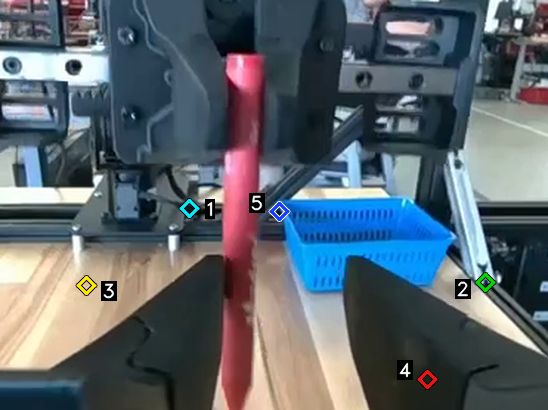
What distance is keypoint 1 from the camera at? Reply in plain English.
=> Roughly 580 mm from the viewpoint.
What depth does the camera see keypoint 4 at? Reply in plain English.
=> Roughly 69 mm from the viewpoint.
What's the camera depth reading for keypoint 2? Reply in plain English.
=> Depth: 498 mm.
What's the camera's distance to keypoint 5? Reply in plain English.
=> Estimated at 578 mm.
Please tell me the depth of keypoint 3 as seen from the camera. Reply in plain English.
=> Roughly 458 mm from the viewpoint.
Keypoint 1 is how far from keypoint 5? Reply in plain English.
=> The distance is about 109 mm.
